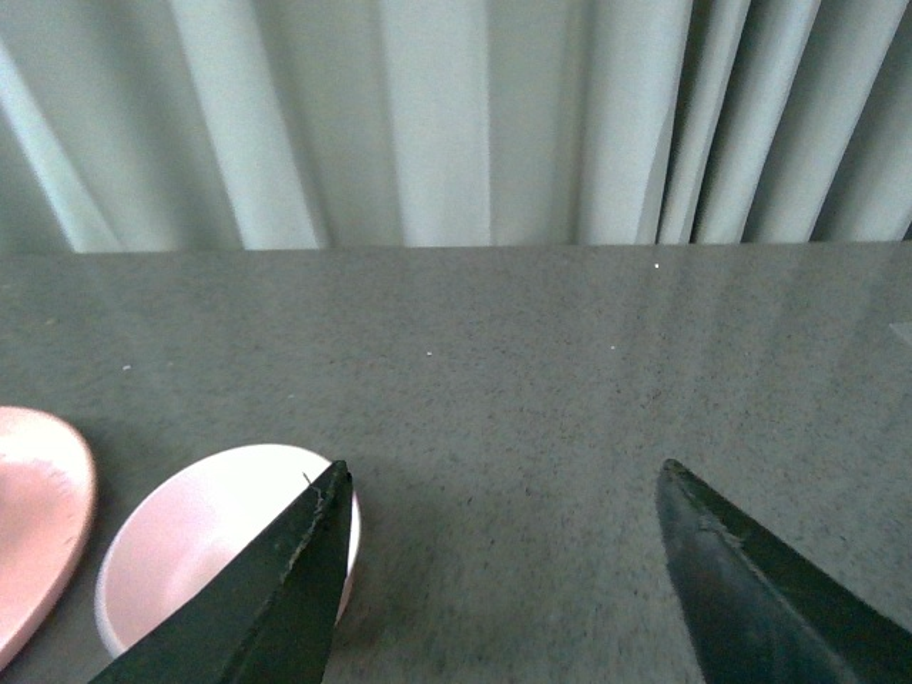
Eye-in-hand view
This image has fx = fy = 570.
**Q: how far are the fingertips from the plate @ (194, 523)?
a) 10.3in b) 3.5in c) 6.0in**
a) 10.3in

